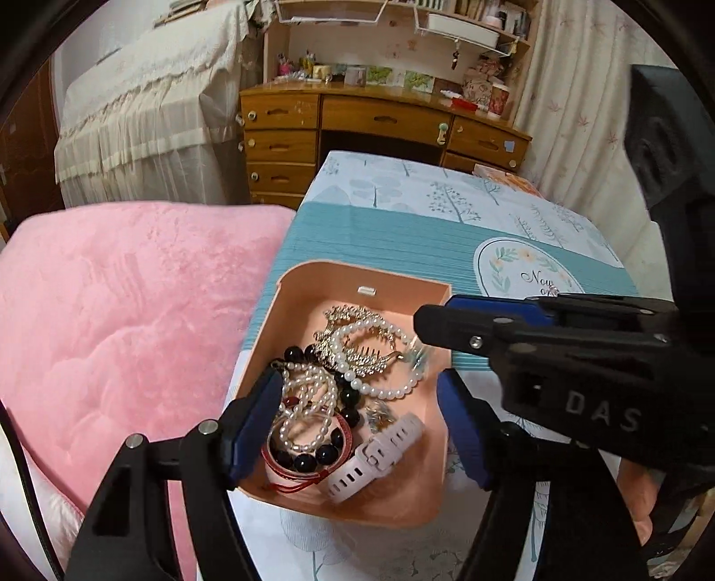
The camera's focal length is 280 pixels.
The peach tray at column 286, row 308 appears at a camera distance of 215 millimeters.
As for pixel column 259, row 154 and pixel column 480, row 178, the farther away is pixel column 259, row 154.
Of the two, pixel column 327, row 246 and pixel column 126, row 256, the farther is pixel column 126, row 256.
Comparing pixel column 195, row 185 and pixel column 197, row 245, the smaller distance from the camera belongs to pixel column 197, row 245.
The direct distance between pixel column 480, row 178 and pixel column 197, row 245 works out to 592 millimeters.
The estimated depth of pixel column 409, row 202 from the camera is 384 millimeters.
The distance separating the peach tray at column 286, row 308 and pixel column 259, row 154 is roughly 1079 millimeters.
The distance from pixel column 409, row 202 to pixel column 327, row 246 is 162 millimeters.
